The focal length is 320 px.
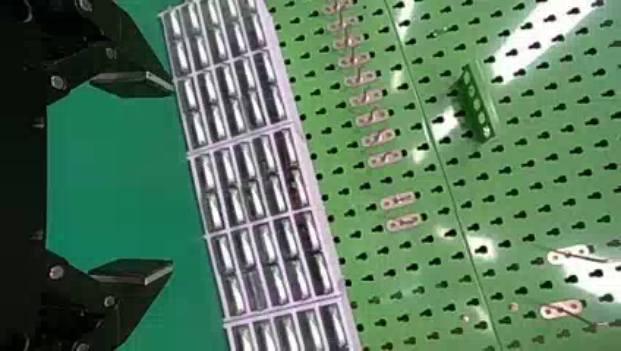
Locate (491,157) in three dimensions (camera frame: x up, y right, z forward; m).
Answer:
(0.047, 0.393, 0.690)

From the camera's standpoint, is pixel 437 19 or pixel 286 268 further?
pixel 437 19

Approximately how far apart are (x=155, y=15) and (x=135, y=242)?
50.3 cm

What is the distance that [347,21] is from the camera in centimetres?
77.4

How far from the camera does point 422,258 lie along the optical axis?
0.691 metres

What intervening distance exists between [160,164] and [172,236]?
0.408 feet

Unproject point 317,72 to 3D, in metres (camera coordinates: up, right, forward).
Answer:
(0.260, 0.012, 0.773)

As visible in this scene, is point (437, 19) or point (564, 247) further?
point (437, 19)

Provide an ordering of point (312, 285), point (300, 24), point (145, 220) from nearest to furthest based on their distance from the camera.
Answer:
point (145, 220) < point (312, 285) < point (300, 24)

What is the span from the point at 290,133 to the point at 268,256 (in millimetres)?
235

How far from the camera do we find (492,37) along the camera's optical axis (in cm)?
71.5

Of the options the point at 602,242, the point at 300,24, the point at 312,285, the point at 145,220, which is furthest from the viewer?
the point at 300,24

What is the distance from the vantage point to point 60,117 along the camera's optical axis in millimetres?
368

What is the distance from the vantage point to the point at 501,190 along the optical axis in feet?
2.228

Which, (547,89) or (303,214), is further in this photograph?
(547,89)

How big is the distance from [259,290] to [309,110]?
1.392ft

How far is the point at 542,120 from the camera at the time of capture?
680 millimetres

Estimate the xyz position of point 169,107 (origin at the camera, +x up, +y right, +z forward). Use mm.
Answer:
(140, -281, 620)

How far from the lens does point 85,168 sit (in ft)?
1.256

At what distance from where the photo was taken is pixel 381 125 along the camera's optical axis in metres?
0.734

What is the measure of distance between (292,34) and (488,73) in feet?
1.555

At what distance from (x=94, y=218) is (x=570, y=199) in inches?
33.71

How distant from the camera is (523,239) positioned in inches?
26.17
